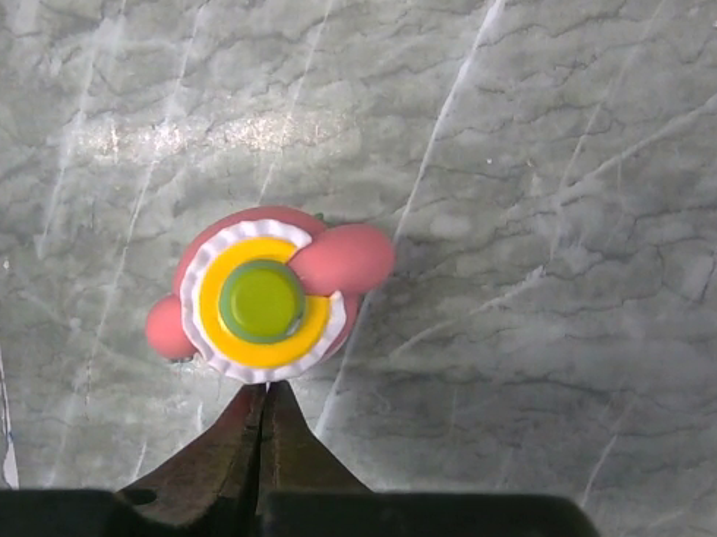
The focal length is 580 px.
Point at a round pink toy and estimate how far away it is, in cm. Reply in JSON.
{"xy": [271, 281], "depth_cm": 11.0}
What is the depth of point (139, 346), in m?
0.187
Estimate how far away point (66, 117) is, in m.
0.177
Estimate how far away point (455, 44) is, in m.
0.145
